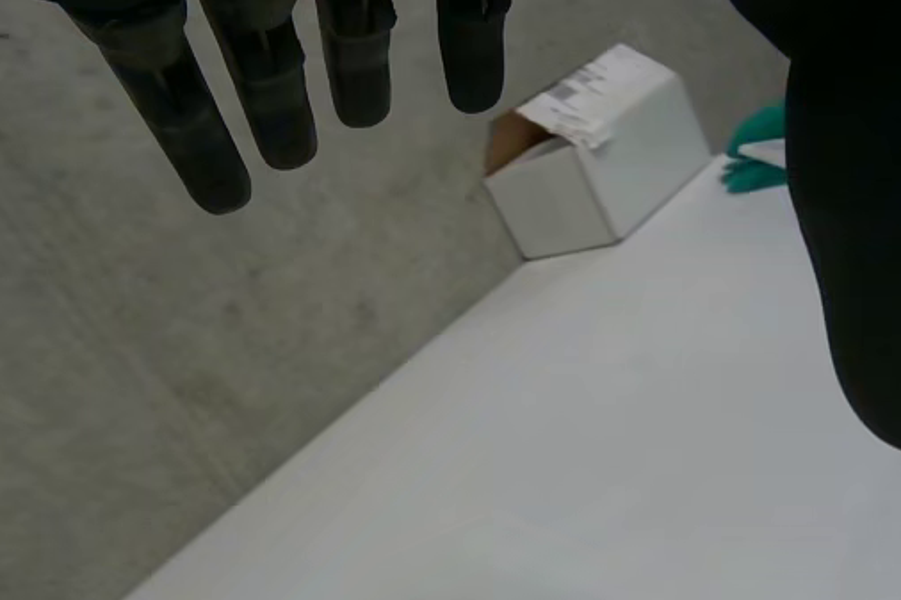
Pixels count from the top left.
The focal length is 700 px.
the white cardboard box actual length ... 25.0 centimetres
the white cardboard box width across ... 17.7 centimetres
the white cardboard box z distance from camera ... 72.0 centimetres
